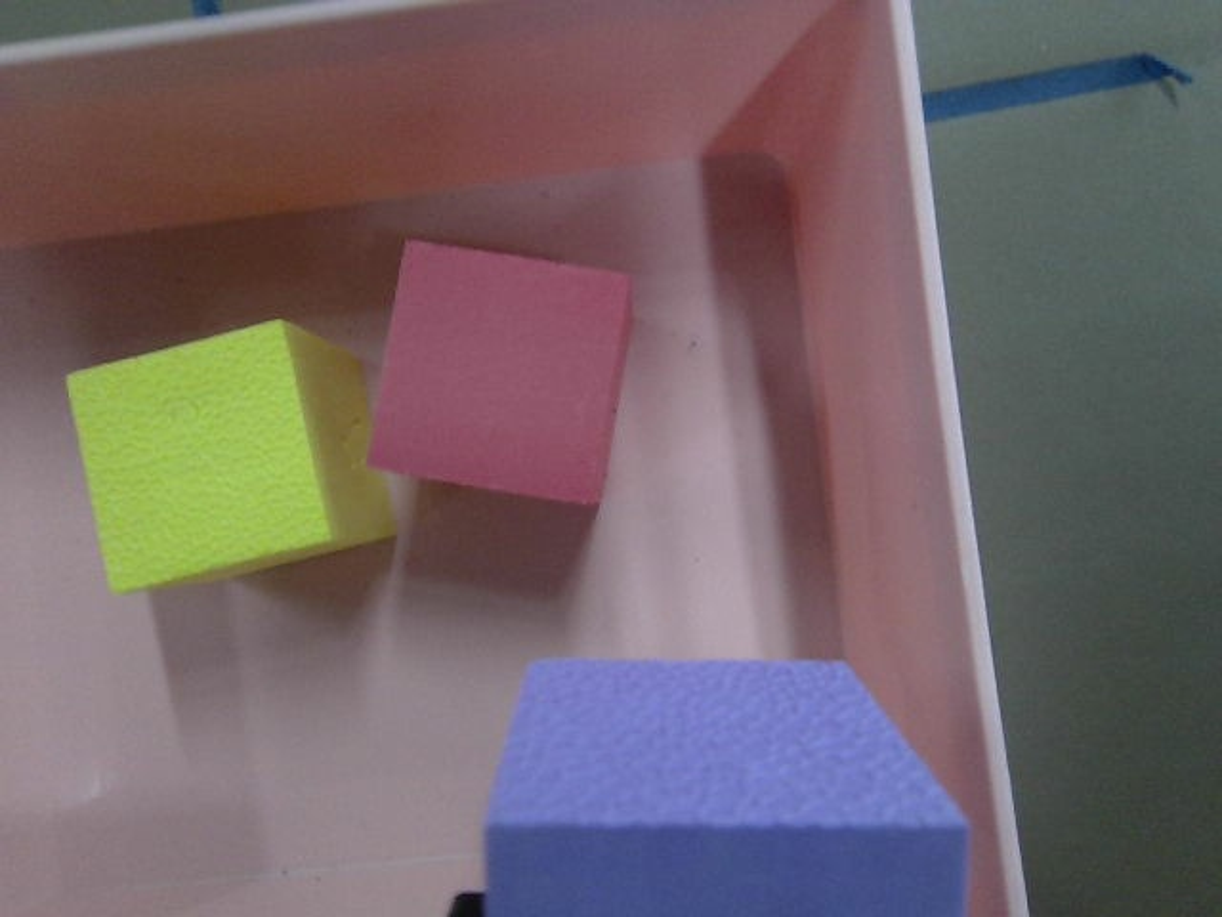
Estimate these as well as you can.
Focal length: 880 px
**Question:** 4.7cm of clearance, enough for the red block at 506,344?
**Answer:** no

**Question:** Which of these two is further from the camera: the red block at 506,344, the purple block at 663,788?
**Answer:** the red block

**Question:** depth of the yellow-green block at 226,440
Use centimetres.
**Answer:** Maybe 23.3cm.

